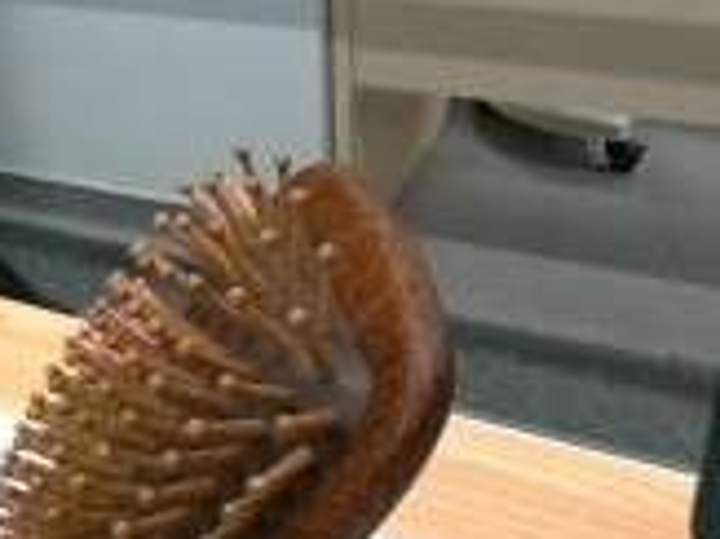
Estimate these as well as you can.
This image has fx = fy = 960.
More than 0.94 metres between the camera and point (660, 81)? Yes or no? yes
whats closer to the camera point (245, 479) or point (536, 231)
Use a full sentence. In the depth comparison of point (245, 479) and point (536, 231), the closer one is point (245, 479).
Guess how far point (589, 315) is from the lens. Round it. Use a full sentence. Relative to the camera, point (589, 315) sits at a depth of 1.5 metres.
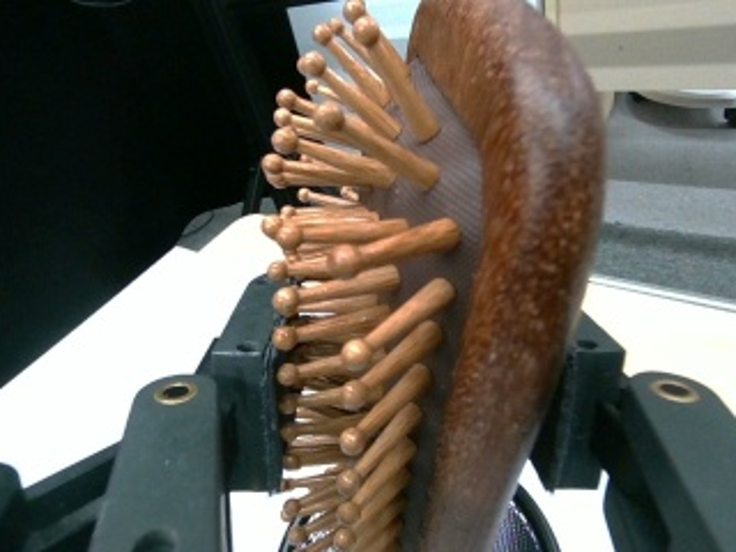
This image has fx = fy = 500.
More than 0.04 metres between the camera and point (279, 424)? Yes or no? yes
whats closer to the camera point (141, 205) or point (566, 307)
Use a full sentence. In the depth comparison of point (141, 205) and point (566, 307), the closer one is point (566, 307).
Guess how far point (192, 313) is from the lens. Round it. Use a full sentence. Relative to the camera, point (192, 313) sits at a depth of 0.4 metres.
